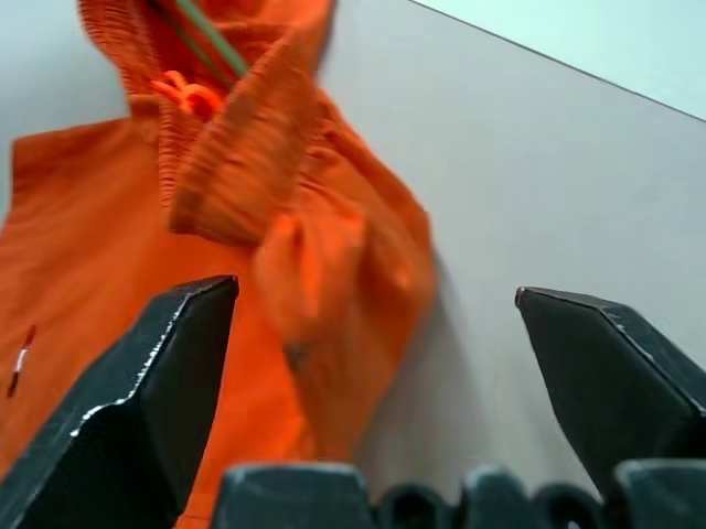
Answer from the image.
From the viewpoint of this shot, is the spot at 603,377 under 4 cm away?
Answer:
No.
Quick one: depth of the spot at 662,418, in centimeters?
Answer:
6 cm.
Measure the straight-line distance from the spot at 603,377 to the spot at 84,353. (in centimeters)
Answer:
22 cm.
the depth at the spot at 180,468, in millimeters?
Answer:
67 mm.
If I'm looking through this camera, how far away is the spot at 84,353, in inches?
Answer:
8 in.
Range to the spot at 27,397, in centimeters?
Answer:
21 cm.
